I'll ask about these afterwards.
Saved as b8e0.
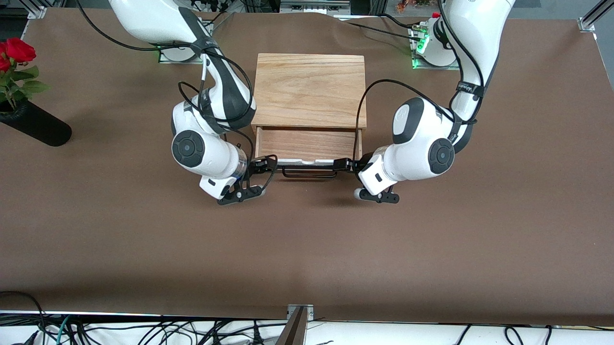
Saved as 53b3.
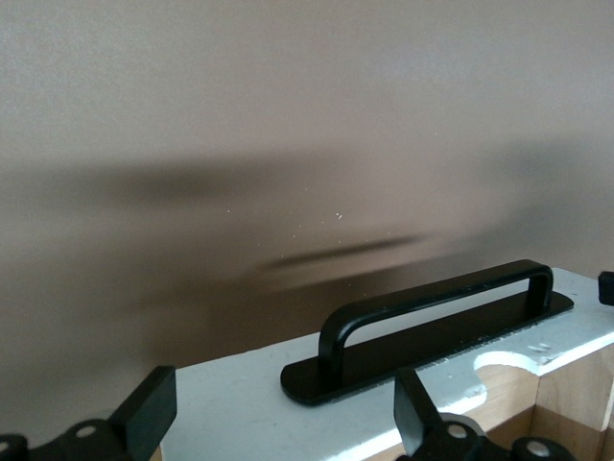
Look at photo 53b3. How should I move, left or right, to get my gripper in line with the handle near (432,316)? right
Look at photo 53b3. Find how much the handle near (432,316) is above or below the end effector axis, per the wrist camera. up 0.2 inches
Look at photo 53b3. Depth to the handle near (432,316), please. 9.1 inches
